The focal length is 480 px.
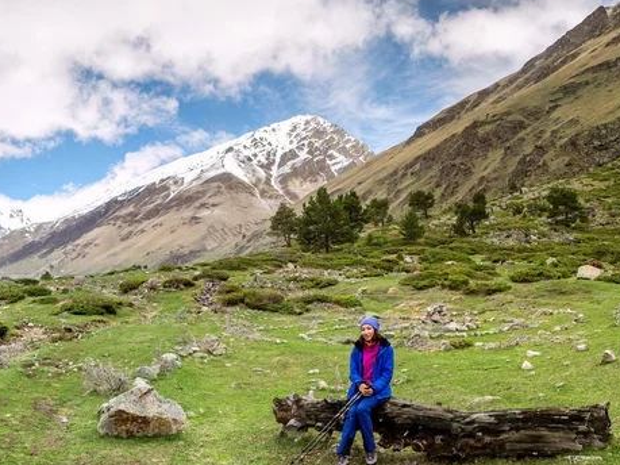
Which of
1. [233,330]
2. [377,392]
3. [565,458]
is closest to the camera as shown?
[565,458]

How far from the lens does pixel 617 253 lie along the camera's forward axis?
123ft

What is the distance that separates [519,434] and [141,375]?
1105 centimetres

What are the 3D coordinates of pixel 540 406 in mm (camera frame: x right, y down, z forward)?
(5045, 3793, 10303)

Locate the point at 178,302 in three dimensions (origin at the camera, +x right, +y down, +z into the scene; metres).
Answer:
(-8.58, 4.59, 31.96)

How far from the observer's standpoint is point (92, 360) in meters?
16.8

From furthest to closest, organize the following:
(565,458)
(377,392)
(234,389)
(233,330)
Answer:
1. (233,330)
2. (234,389)
3. (377,392)
4. (565,458)

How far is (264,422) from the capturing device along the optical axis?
1144cm

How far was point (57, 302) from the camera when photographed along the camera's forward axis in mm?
29895

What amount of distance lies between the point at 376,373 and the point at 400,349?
9464mm

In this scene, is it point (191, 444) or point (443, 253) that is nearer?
point (191, 444)

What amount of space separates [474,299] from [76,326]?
20682 millimetres

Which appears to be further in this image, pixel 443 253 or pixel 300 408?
pixel 443 253

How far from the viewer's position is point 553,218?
68.0 metres

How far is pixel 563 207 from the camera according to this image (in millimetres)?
67887

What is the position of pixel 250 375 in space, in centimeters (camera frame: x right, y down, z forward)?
(-199, 481, 1627)

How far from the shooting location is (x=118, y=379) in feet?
44.3

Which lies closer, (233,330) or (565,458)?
(565,458)

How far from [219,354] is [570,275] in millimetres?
22554

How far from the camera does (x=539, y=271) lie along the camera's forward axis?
3011cm

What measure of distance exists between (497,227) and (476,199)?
11.5m

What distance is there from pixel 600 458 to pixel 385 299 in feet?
75.7

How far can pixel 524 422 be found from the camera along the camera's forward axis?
312 inches
